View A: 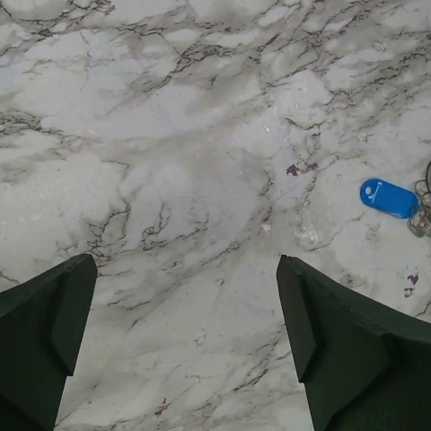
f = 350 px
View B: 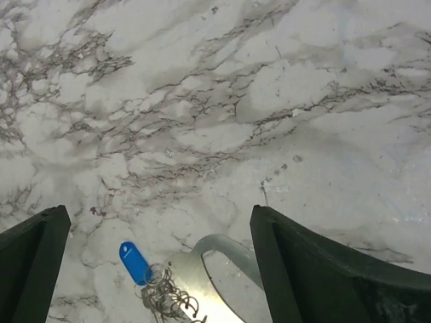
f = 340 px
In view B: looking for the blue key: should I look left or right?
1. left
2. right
1
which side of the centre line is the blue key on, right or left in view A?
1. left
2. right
2
